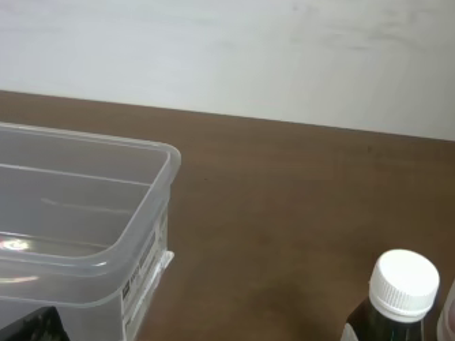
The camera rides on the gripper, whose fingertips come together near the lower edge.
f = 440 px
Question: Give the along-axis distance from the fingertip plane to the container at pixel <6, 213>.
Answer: Roughly 0.237m.

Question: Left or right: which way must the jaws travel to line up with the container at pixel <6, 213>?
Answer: Left.

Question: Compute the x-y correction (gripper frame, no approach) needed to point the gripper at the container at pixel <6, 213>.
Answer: Left 0.222m, down 0.110m.

